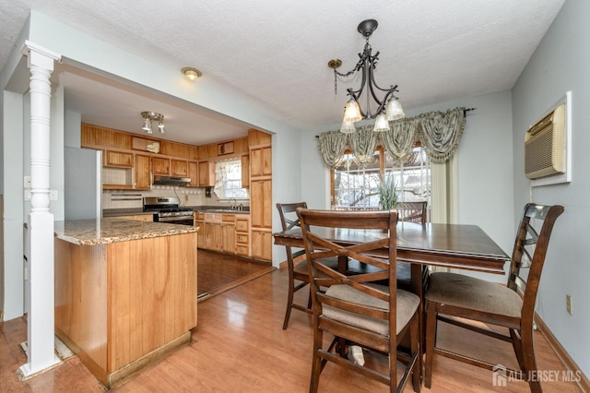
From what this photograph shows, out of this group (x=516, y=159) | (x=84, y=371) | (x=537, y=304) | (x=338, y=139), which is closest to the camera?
(x=84, y=371)

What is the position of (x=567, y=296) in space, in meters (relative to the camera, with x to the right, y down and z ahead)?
(1.88, 0.69, 1.62)

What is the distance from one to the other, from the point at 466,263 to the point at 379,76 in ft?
6.90

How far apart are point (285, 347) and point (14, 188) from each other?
2.86 m

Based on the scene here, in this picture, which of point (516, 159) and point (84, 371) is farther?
point (516, 159)

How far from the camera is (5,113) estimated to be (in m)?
2.17

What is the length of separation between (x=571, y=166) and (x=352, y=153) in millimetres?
2631

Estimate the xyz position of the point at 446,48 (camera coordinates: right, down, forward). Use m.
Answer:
(1.32, -1.28, 2.03)

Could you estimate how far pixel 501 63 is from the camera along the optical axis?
227cm

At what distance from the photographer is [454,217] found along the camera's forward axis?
3094 mm

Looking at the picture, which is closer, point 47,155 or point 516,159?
point 47,155

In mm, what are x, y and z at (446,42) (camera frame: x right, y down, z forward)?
(1266, -1281, 1953)

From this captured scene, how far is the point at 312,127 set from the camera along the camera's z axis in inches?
171

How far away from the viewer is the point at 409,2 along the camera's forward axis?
1535 millimetres

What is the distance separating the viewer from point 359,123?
12.6 ft

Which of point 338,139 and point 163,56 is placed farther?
point 338,139

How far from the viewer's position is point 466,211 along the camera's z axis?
3068 millimetres

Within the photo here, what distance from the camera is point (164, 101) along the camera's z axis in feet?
9.42

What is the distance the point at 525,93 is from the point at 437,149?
96 cm

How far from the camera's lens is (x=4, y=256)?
219 cm

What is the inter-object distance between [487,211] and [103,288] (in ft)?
12.9

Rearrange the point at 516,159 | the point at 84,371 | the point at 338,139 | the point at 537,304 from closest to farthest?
the point at 84,371 < the point at 537,304 < the point at 516,159 < the point at 338,139

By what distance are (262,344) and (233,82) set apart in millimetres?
2583
